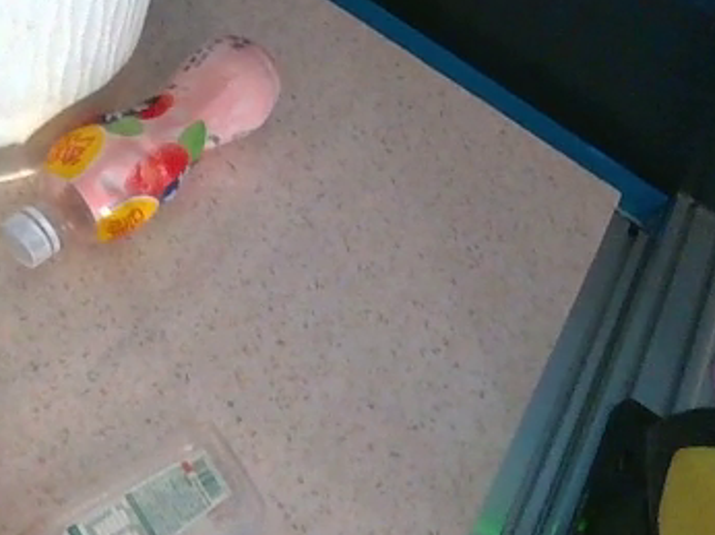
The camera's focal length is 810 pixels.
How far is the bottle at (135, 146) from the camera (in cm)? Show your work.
True size ≈ 5.8 cm
Endpoints: (115, 115), (169, 198)
Apparent size = √((169 - 115)² + (198 - 115)²) = 99 px
Depth = focal length × true size / apparent size = 810 × 5.8 / 99 = 47.5 cm
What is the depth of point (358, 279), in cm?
53.2
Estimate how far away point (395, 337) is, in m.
0.515
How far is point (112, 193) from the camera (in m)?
0.452
